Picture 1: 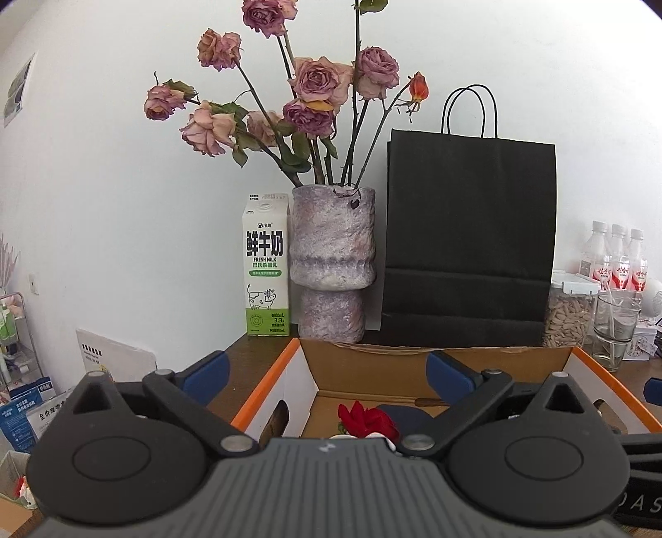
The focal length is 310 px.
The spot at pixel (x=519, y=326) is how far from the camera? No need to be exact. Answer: 388 millimeters
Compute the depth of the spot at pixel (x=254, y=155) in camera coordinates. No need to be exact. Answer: 548 millimeters
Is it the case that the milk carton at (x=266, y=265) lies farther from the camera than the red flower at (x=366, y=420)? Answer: yep
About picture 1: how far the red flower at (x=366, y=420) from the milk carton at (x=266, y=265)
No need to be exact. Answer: 335 millimeters
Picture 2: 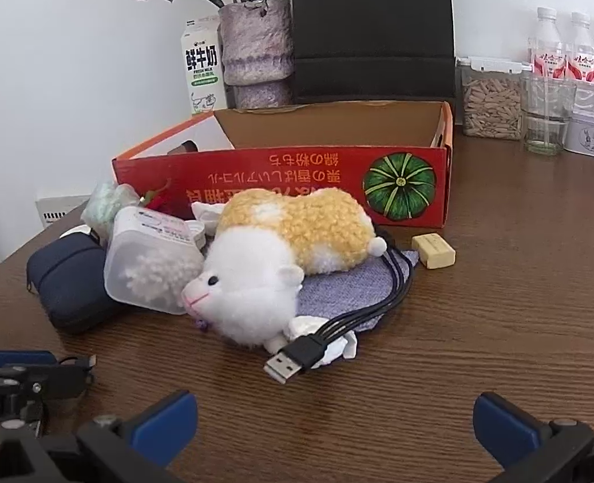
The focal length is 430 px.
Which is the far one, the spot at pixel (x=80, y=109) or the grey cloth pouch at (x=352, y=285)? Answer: the spot at pixel (x=80, y=109)
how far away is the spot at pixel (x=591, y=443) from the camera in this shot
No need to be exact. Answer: 66 millimeters
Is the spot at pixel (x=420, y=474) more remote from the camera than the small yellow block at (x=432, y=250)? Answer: nope
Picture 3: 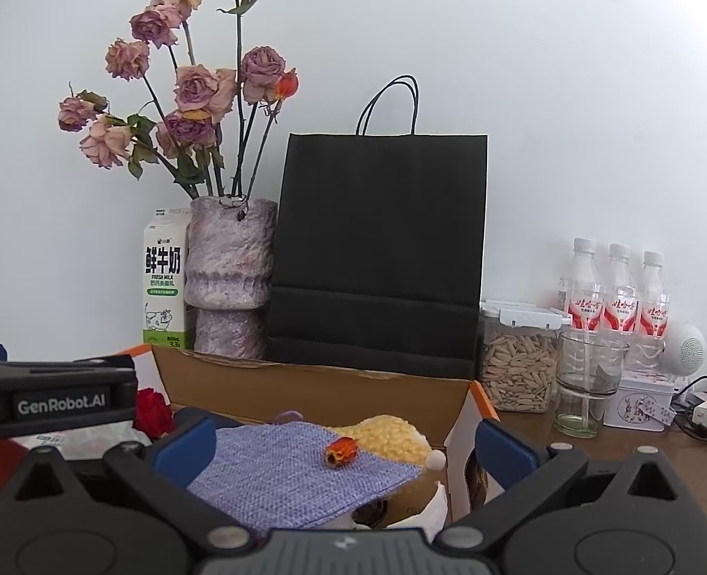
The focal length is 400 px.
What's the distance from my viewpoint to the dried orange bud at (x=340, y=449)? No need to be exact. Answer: 187 millimeters
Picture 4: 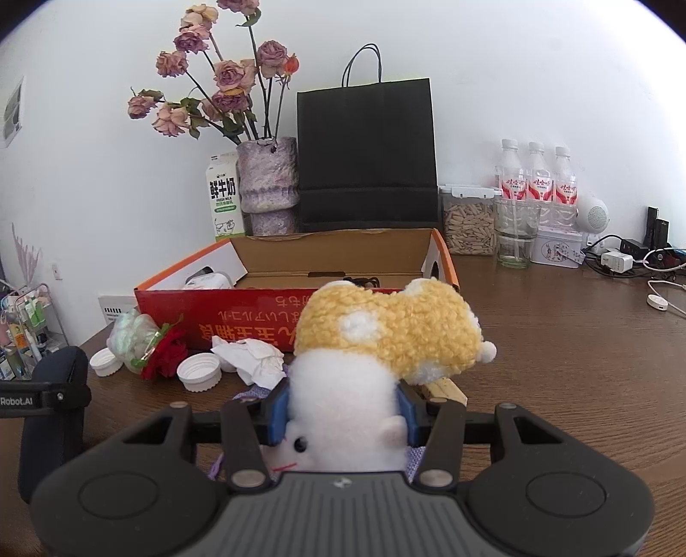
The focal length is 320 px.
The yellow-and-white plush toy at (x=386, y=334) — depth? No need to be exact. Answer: 119 millimeters
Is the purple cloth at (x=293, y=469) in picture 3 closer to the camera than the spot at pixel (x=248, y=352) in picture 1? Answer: yep
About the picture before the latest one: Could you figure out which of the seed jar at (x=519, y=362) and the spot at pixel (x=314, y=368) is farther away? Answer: the seed jar at (x=519, y=362)
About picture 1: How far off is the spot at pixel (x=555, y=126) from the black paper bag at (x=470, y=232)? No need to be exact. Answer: 315 millimeters
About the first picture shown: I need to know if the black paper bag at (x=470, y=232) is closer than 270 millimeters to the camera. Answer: nope
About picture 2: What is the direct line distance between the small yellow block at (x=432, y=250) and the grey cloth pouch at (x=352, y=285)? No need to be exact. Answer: 64 millimeters
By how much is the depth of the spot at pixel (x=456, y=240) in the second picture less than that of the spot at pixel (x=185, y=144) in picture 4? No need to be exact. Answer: 363 millimeters
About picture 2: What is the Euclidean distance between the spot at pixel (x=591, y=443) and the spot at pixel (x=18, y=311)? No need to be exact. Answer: 394 millimeters
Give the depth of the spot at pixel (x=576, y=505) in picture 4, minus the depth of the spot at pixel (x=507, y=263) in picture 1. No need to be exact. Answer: -343 millimeters
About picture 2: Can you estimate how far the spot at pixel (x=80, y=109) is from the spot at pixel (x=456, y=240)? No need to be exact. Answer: 1035 millimeters
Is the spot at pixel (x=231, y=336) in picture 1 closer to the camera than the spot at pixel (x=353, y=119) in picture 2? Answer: nope
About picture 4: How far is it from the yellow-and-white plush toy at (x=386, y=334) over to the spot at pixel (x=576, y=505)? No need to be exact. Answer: 89 millimeters
